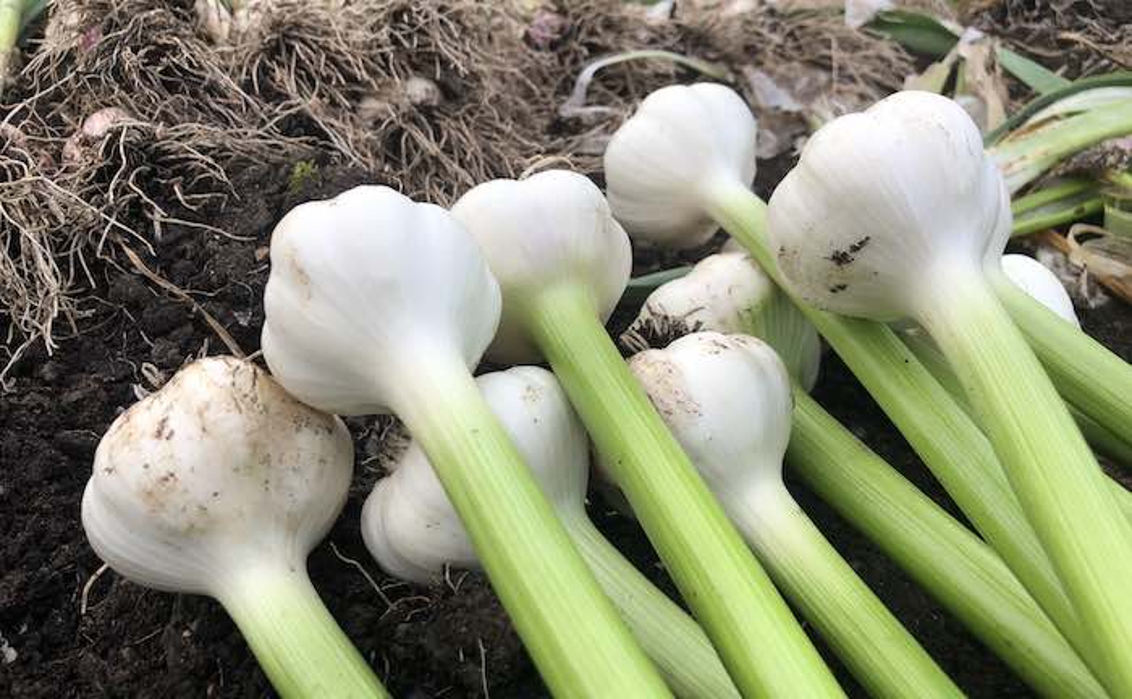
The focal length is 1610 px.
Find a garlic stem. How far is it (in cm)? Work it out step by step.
Pixel: (919, 419)
Edges: (728, 190), (1077, 646)
Size in pixels = √((1077 − 728)² + (646 − 190)²) = 574 px
True size ≈ 15.9 cm
Depth = focal length × true size ÷ size in pixels = 1610 × 15.9 ÷ 574 = 44.6 cm
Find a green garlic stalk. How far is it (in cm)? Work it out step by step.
Pixel: (717, 191)
Edges: (639, 109), (1095, 657)
Size in pixels = √((1095 − 639)² + (657 − 109)²) = 713 px
True size ≈ 22.4 cm
Depth = focal length × true size ÷ size in pixels = 1610 × 22.4 ÷ 713 = 50.6 cm
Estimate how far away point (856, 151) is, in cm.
42.0
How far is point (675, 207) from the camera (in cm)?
52.5
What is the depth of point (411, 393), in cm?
40.9
